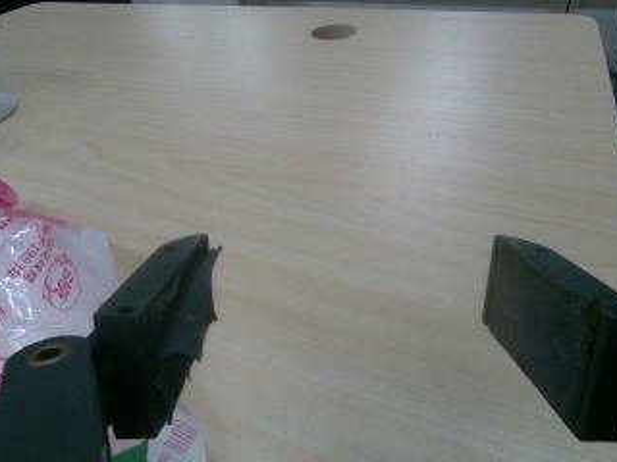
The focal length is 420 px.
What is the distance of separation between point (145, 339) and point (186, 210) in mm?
192

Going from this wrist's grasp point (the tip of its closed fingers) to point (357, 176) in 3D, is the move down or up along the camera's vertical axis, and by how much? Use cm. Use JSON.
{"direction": "up", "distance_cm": 4.0}

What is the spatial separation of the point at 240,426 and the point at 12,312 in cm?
8.8

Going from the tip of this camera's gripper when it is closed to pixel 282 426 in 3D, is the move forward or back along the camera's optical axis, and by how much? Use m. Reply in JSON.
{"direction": "forward", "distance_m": 0.041}

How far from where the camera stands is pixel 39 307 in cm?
14.5

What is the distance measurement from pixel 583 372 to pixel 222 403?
5.09 inches

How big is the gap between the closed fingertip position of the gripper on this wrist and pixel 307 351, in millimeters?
76

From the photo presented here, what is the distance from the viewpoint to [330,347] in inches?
6.88

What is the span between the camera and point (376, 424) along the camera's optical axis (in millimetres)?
151

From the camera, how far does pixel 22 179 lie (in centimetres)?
29.0

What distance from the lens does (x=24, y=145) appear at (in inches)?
12.86

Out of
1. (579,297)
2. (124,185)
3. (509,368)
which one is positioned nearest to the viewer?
(579,297)

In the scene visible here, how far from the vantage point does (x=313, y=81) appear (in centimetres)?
35.9

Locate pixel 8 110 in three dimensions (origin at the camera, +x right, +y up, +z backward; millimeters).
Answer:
(-262, 105, -365)

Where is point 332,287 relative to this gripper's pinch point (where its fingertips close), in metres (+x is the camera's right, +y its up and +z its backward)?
(0.002, -0.020, -0.085)

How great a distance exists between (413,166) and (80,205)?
8.28 inches

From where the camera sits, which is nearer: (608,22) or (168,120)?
(168,120)

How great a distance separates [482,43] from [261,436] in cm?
38.4

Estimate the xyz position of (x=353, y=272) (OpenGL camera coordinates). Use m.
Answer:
(0.022, -0.020, -0.203)

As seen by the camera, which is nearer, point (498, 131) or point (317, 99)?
point (498, 131)

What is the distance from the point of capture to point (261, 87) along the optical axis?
363mm

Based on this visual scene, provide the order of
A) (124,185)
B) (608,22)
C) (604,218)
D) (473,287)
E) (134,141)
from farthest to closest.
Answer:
(608,22) → (134,141) → (124,185) → (604,218) → (473,287)

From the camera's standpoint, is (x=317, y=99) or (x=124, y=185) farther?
(x=317, y=99)

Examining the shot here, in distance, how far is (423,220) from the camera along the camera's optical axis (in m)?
0.22

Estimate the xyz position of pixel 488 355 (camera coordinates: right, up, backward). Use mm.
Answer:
(71, -49, -165)

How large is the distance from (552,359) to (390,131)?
0.23 metres

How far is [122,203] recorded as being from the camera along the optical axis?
261 mm
